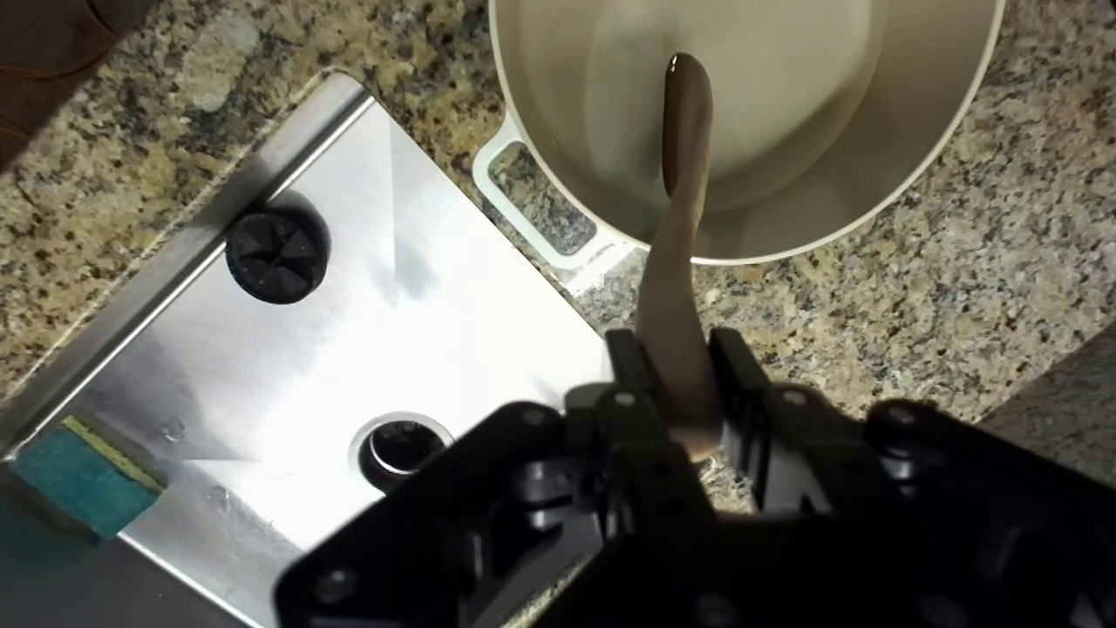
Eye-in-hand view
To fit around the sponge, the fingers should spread 112 mm.
